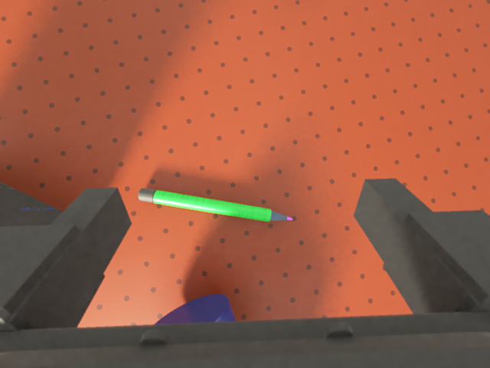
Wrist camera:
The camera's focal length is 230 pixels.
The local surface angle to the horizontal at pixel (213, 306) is 90°.
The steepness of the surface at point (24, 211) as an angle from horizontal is 90°.
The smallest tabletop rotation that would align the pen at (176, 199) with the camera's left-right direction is 9°.
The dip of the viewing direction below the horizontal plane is 84°.
